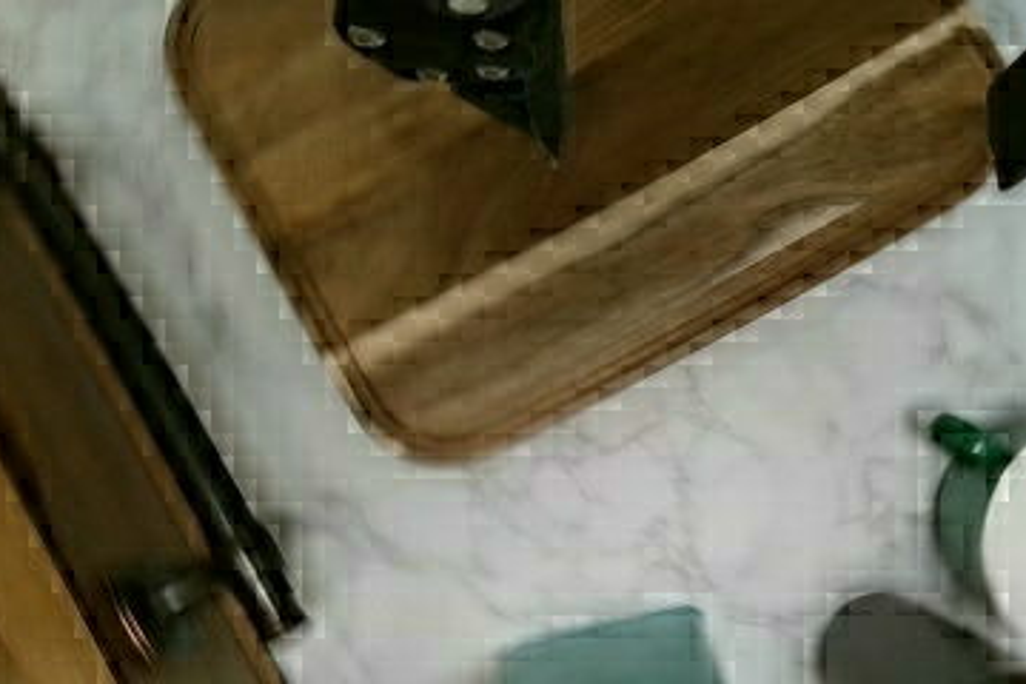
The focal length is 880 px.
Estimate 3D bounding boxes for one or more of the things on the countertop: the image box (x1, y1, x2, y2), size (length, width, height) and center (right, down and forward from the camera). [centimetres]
1. green mug: [929, 413, 1015, 601]; [8.7, 3.0, 6.0]; [22.7, 7.9, 42.7] cm

